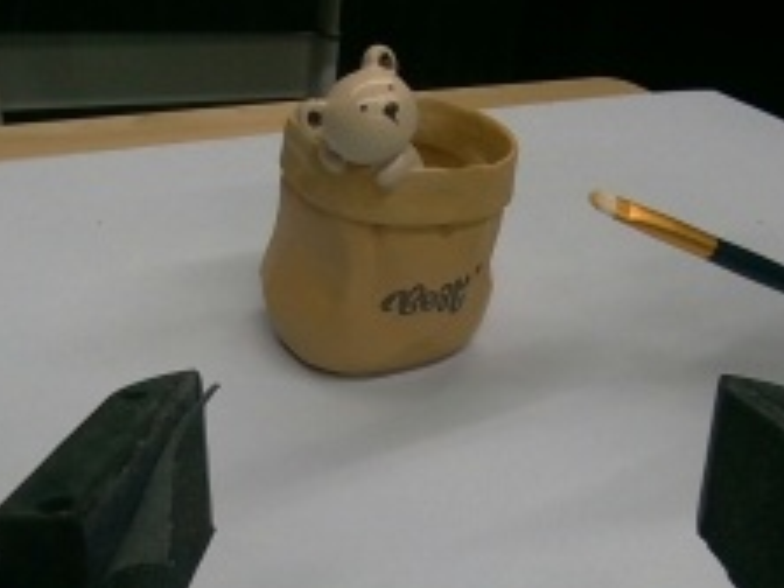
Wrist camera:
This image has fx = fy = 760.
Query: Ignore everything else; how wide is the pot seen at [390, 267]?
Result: 7.3 centimetres
